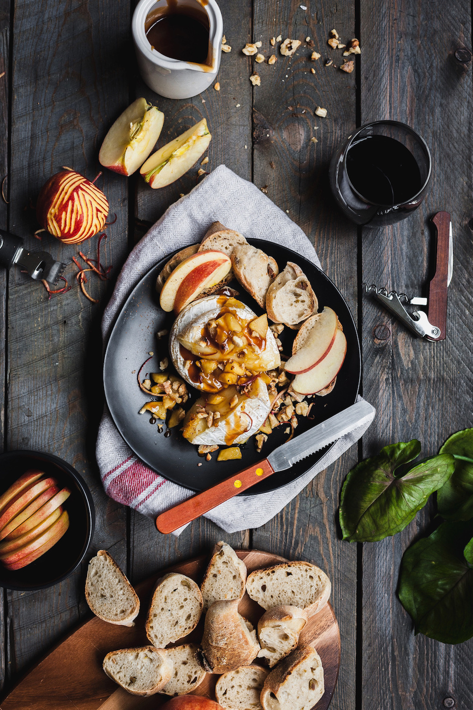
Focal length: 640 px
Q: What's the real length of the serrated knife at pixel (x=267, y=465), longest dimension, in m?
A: 0.230
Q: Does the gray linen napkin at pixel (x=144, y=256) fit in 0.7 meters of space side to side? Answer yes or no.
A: yes
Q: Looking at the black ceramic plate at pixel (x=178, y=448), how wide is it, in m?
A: 0.241
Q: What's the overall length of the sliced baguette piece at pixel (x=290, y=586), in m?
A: 0.082
